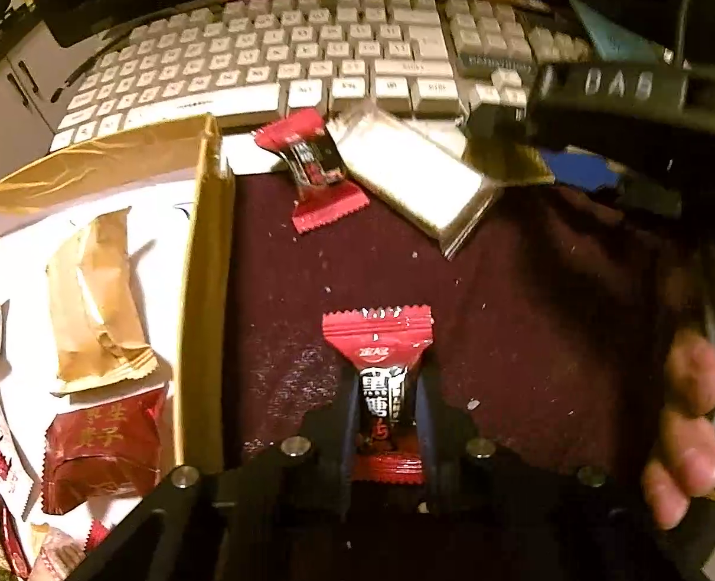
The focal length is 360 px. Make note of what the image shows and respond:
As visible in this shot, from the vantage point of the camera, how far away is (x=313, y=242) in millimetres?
165

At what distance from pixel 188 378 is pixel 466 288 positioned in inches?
4.57

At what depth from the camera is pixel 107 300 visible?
4.93 inches

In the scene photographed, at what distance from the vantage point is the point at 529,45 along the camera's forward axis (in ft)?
0.638

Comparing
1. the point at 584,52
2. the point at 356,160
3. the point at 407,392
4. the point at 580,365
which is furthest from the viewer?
the point at 584,52

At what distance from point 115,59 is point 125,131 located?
12.2 centimetres

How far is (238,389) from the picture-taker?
137 mm

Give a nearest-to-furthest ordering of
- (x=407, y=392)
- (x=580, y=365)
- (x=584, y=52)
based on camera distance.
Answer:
(x=407, y=392) < (x=580, y=365) < (x=584, y=52)

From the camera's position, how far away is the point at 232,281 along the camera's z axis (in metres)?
0.157

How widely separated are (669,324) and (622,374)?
49mm

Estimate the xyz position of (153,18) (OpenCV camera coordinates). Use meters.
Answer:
(-0.175, -0.223, 0.203)

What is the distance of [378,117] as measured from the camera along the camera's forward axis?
0.538ft

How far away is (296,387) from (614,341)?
146 mm

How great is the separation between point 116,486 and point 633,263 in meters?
0.264

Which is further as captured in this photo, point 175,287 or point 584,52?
point 584,52

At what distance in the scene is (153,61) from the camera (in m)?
0.188

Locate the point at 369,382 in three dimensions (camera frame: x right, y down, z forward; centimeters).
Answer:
(0.4, 3.0, 11.6)

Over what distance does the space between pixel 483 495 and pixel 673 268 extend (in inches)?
7.53

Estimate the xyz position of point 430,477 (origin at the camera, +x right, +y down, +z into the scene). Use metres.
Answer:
(0.016, 0.043, 0.074)

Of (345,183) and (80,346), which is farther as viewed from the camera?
(345,183)

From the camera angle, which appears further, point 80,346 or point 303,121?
point 303,121

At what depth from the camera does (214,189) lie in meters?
0.141

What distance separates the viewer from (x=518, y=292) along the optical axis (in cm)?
15.2
